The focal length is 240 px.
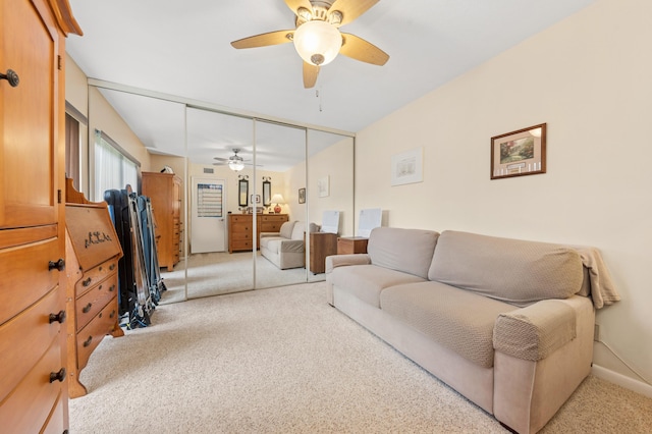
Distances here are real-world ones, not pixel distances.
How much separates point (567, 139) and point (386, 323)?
1.93 m

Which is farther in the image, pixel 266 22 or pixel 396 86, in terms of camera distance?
pixel 396 86

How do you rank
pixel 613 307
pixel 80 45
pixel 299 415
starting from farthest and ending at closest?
pixel 80 45, pixel 613 307, pixel 299 415

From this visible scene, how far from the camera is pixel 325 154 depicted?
444cm

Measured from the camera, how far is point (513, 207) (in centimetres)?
203

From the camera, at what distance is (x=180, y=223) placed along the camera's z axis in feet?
15.0

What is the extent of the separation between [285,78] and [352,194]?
2125 millimetres

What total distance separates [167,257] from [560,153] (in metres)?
5.20

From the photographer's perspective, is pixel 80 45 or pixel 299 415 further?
pixel 80 45

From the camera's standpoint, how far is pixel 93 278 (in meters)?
1.64

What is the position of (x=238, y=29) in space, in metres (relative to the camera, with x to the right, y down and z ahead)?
(-0.67, -1.44, 1.82)

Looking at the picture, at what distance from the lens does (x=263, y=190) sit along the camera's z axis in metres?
4.06

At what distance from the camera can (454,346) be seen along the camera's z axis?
4.50 feet

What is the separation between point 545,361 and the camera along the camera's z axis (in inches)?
44.9

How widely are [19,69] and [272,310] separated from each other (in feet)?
8.12

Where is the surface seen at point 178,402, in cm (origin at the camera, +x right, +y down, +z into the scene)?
(-85, 108, 137)

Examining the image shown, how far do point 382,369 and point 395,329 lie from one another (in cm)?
31

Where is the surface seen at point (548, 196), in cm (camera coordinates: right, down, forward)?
(172, -16, 183)

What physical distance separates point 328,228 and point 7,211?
372 cm

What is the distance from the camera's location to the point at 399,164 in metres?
3.16

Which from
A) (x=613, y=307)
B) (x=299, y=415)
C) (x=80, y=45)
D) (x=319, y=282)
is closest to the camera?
(x=299, y=415)

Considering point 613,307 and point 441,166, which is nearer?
point 613,307

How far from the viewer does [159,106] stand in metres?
2.95
